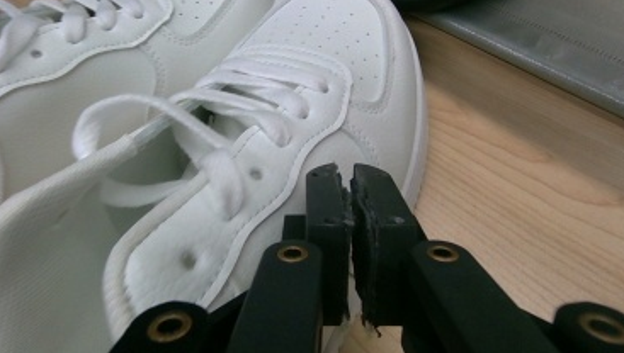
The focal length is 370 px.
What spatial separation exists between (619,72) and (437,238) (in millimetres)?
127

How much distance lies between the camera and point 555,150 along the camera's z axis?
0.178 meters

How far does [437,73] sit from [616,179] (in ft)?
0.332

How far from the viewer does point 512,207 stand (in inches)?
6.67

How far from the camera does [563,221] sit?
16.2 cm

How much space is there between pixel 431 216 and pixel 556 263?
55mm

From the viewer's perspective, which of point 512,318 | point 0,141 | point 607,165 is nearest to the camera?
point 512,318

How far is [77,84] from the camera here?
6.31 inches

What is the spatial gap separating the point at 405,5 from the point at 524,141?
0.101 m

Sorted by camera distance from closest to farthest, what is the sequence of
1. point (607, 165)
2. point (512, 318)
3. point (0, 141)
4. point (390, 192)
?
1. point (512, 318)
2. point (390, 192)
3. point (0, 141)
4. point (607, 165)

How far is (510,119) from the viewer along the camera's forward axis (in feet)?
0.623

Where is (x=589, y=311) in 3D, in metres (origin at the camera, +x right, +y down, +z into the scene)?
(0.043, 0.021, 0.057)

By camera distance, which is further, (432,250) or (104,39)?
(104,39)

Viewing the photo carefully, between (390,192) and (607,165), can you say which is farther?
(607,165)

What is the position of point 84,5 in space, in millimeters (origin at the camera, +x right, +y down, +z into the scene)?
(-107, -81, 174)

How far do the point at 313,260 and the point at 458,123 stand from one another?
15.5 centimetres

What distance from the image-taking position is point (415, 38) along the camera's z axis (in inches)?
8.98

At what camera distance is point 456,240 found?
16.8cm

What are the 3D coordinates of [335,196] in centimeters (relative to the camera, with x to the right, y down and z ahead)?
(0.6, 0.5, 8.7)

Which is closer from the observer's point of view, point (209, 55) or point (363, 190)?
point (363, 190)

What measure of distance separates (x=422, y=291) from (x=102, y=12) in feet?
0.597

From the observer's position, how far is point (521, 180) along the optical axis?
0.572 ft

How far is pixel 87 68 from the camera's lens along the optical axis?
161 mm
